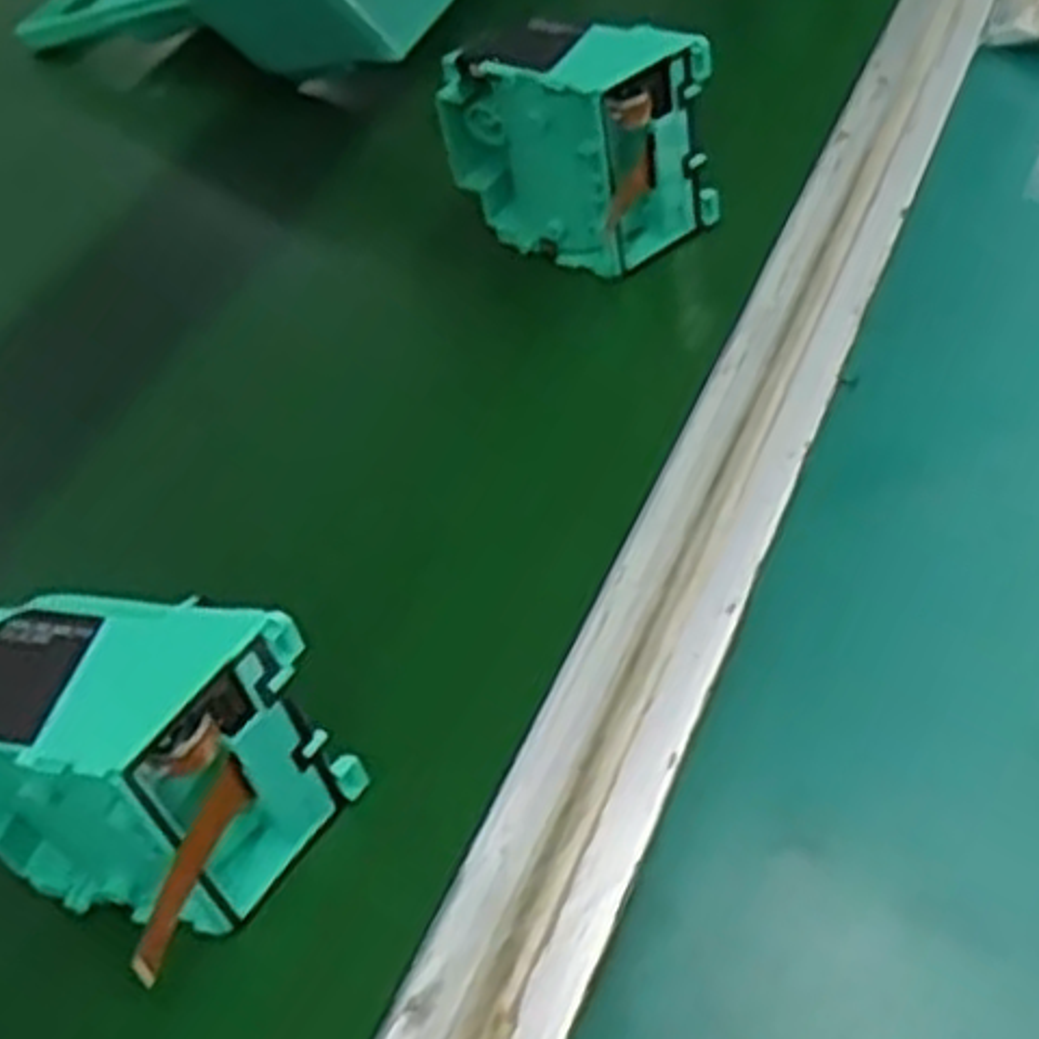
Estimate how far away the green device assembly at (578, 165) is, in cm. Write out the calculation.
Opposite edges: (445, 153), (705, 153)
Real size ~ 8.4 cm
Apparent size = 705 - 445 = 260 px
Focal length ~ 1330 px
Depth = focal length * real size / apparent size = 1330 * 8.4 / 260 = 43.0 cm
